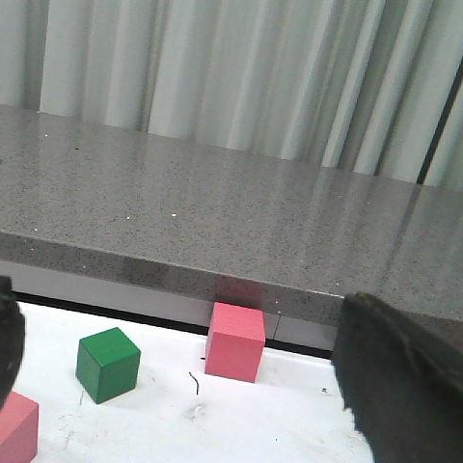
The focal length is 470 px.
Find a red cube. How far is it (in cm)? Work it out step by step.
Location: (235, 340)
Edge pixels: (229, 377), (242, 306)
Size in the image = sqrt((242 - 229)^2 + (377 - 306)^2) = 72 px
True size: about 8.3 cm
Depth = focal length * true size / size in the image = 470 * 8.3 / 72 = 54.2 cm
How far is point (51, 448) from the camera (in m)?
0.43
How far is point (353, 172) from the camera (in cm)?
116.7
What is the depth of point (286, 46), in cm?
110.2
